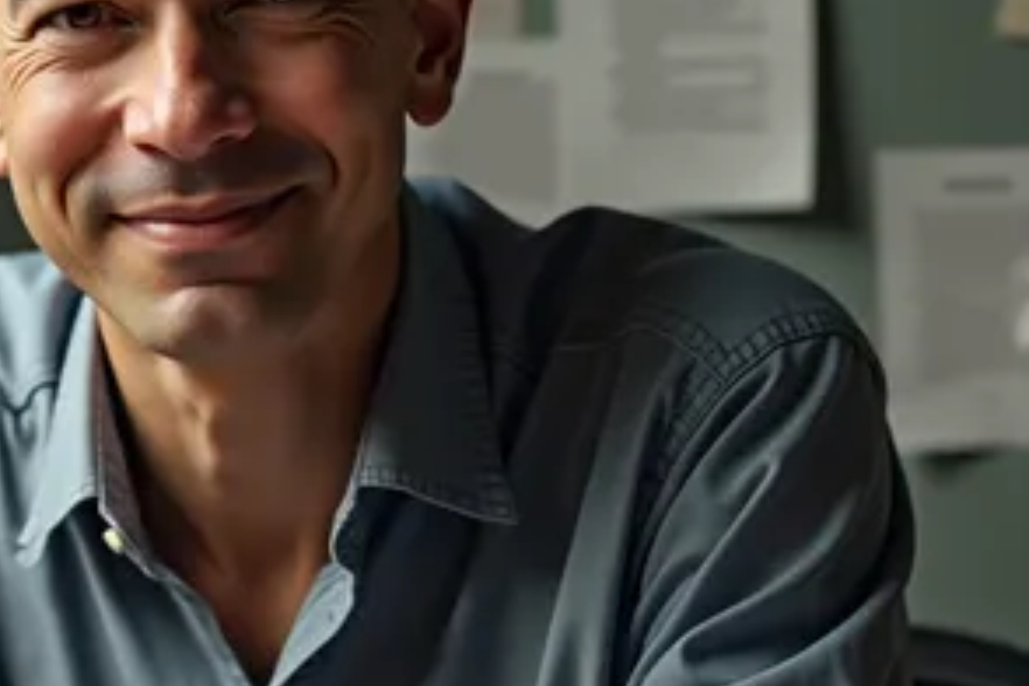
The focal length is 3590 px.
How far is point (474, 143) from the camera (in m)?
3.090
